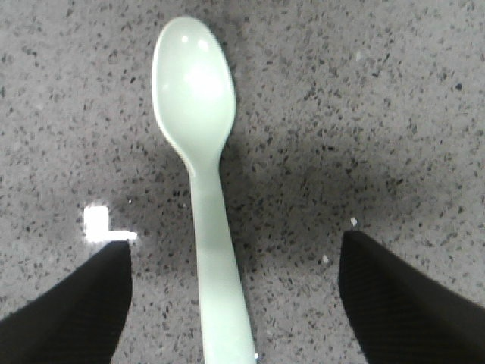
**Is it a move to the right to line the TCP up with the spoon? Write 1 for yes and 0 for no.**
0

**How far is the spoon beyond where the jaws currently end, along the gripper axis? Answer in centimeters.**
~5 centimetres

